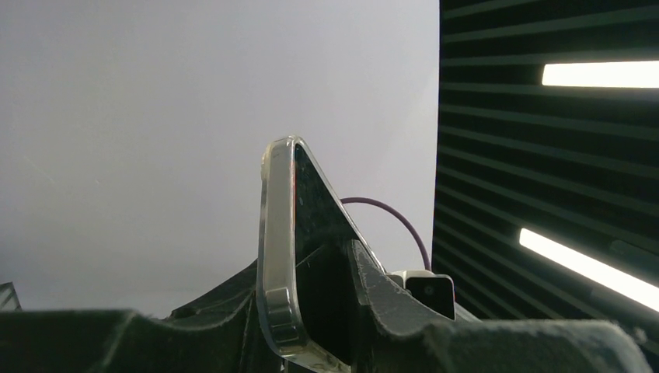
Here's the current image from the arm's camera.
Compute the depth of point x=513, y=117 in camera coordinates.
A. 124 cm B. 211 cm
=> B. 211 cm
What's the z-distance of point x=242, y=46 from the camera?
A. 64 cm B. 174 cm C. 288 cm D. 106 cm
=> A. 64 cm
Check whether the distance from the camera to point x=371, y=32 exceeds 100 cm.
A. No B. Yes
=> A. No
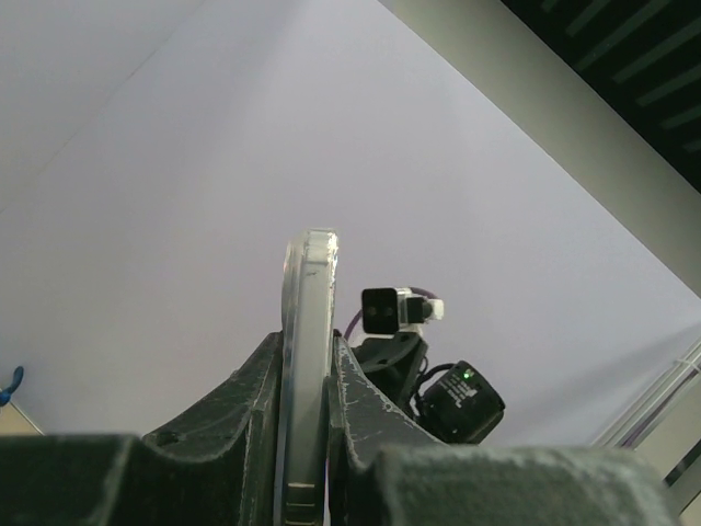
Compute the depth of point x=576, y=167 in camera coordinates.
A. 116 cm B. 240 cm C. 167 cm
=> B. 240 cm
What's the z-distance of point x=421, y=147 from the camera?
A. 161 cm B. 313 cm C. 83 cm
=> C. 83 cm
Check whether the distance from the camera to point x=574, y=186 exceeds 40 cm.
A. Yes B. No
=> A. Yes
